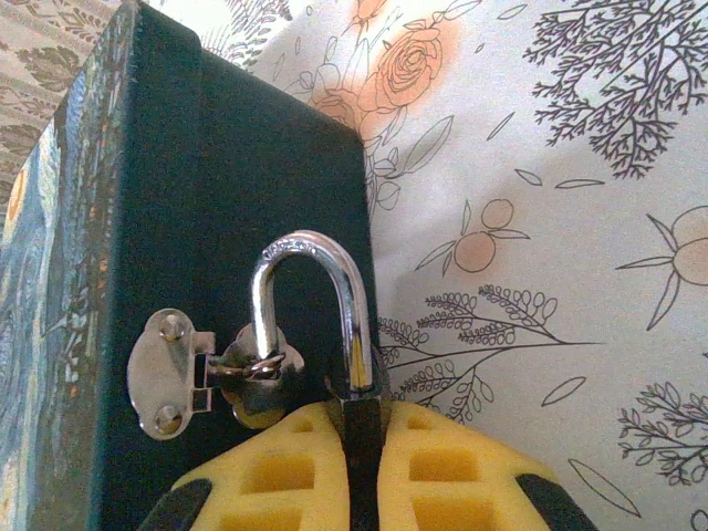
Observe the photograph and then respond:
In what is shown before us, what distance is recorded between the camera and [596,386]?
0.09 meters

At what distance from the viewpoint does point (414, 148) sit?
0.429 ft

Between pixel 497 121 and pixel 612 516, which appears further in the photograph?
pixel 497 121

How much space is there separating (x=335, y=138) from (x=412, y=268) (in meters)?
0.05

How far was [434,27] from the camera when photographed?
13.3 centimetres

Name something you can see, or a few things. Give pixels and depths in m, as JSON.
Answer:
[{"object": "padlock", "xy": [354, 333], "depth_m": 0.077}, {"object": "table cover", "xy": [553, 278], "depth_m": 0.097}, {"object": "blue tin box", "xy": [222, 221], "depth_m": 0.093}]

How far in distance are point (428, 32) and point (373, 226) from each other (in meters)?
0.06

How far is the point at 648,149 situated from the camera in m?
0.09

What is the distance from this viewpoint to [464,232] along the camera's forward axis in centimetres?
11.4

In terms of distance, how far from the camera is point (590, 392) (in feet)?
0.29

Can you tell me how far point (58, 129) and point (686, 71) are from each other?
0.498 feet

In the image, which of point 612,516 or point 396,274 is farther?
point 396,274

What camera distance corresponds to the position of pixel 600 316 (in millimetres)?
89

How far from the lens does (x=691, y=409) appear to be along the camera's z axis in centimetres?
7.7

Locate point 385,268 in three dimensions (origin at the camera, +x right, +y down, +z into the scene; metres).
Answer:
(0.009, 0.001, 0.131)

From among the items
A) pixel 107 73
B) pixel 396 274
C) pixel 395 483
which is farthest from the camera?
pixel 396 274

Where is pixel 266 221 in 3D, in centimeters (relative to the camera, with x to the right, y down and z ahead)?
(-2.2, -1.0, 10.2)
